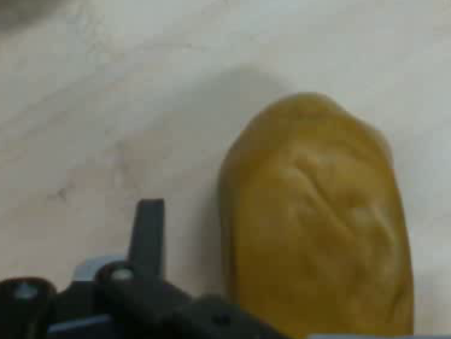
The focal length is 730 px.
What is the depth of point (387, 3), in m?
0.248
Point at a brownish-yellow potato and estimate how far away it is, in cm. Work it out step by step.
Pixel: (317, 251)
Edges: (222, 222), (401, 211)
Apparent size = √((401 - 222)² + (222 - 211)²) = 179 px
Physical size ≈ 4.6 cm
Depth = focal length · physical size / apparent size = 730 · 4.6 / 179 = 18.8 cm
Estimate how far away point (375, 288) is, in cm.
17.7
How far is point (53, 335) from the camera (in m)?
0.117
